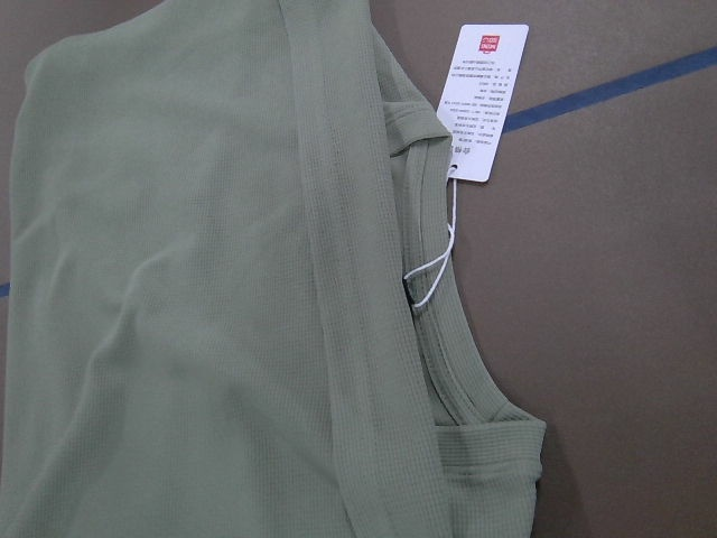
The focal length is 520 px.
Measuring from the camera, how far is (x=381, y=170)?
11.45 inches

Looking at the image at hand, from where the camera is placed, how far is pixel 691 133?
0.252 meters

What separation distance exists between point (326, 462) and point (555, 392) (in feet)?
0.393

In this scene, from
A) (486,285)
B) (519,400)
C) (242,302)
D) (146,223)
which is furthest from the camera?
(146,223)

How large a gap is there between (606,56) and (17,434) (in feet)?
1.407

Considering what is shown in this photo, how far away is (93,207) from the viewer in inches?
14.60

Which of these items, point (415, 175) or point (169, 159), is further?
point (169, 159)

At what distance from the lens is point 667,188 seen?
249mm

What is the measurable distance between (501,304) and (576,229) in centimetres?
5.3

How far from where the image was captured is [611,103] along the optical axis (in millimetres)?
268

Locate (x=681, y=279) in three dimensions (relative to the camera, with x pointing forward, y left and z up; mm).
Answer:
(236, -147, -6)

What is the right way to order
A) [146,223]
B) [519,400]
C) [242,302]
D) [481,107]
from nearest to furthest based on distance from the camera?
[519,400], [481,107], [242,302], [146,223]

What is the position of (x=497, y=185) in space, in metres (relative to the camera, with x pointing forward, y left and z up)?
(0.277, -0.074, 0.044)

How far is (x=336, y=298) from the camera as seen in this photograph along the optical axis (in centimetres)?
29.1

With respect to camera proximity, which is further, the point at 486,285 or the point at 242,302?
the point at 242,302

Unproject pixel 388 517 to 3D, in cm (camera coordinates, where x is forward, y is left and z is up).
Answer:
(24.6, -1.3, -11.9)

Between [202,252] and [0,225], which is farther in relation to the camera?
[0,225]

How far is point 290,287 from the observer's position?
1.001 feet

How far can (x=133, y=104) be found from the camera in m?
0.394

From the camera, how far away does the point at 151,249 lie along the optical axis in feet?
1.130

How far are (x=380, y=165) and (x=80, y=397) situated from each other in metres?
0.243

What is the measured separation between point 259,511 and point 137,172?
242mm

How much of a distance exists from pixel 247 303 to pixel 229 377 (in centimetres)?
4.4
